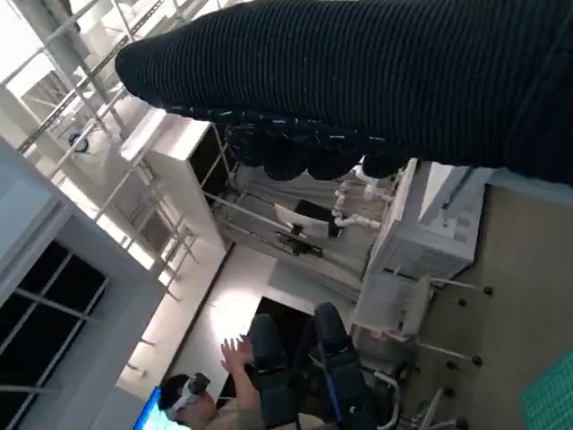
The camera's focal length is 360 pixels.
How far away from the viewer does the point at column 376, row 81 sit in mm? Reply in plain English. It's about 71 millimetres away.
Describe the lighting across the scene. The lighting is uneven, with bright, washed-out areas at the upper left and darker areas elsewhere.
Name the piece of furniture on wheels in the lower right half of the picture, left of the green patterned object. A wheeled office chair
How far do you reckon the surface at column 419, row 151 is from the point at column 376, row 81 in mm? Reply in plain English. About 17 millimetres, straight-line.
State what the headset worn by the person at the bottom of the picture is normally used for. It is normally used for viewing virtual or augmented reality.
